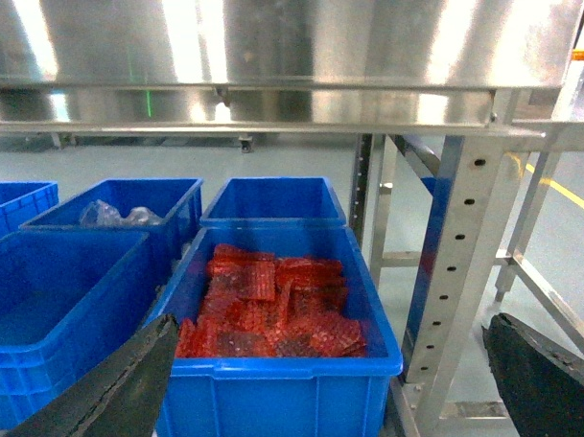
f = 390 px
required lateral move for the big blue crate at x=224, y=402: left
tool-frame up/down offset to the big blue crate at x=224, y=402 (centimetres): 36 down
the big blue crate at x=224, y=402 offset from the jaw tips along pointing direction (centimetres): 24
